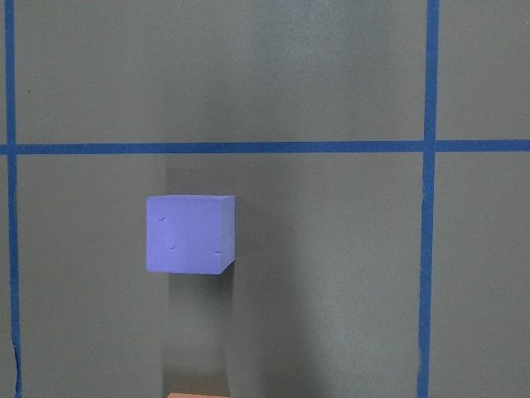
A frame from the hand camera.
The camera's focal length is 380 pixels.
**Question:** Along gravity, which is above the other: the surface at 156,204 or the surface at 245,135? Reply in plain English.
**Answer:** It's the surface at 156,204.

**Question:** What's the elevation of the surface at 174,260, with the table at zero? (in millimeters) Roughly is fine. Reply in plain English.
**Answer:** It's 59 mm up.

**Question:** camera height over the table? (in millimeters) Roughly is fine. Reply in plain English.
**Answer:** It's 350 mm up.

